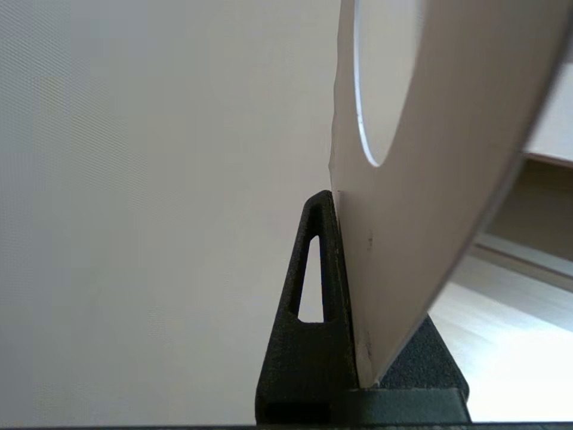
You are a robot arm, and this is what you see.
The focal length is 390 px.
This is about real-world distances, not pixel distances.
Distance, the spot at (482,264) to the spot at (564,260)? 21.2 cm.
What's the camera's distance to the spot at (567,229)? 112.3 cm.
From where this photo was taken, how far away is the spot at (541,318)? 101.1 cm.
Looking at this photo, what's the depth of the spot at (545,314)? 101.6 cm.
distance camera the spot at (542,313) 102.0 cm.
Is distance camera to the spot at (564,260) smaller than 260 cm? Yes.
